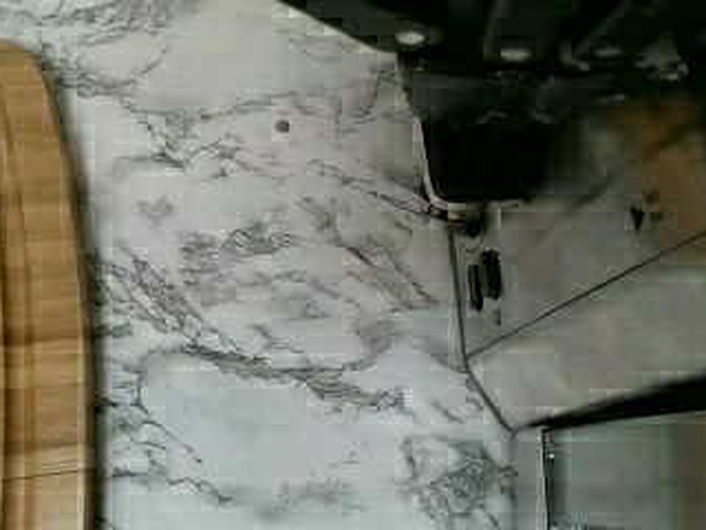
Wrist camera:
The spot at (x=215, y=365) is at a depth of 258 mm.
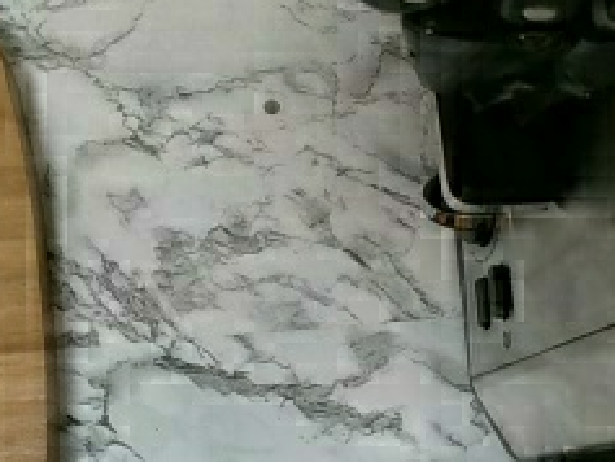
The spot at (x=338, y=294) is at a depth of 286 mm.
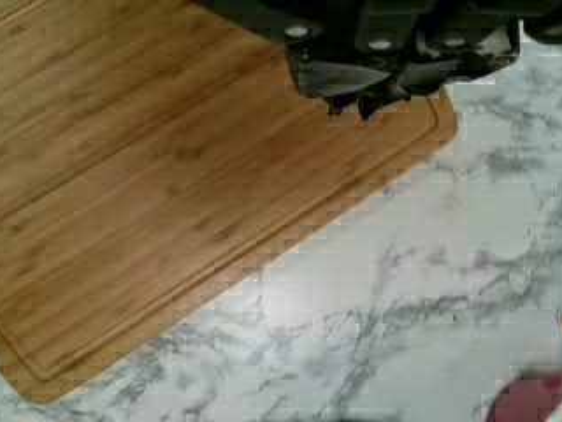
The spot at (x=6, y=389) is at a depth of 404 mm.
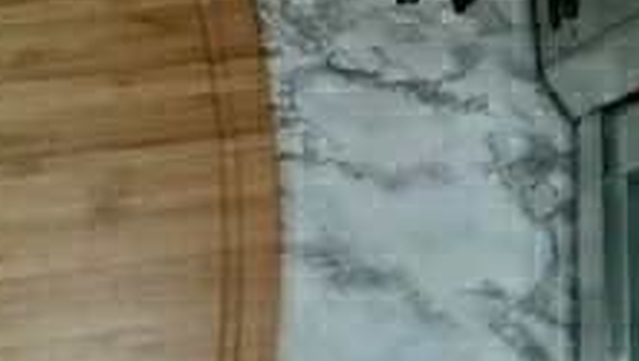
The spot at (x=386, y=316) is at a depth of 431 mm.
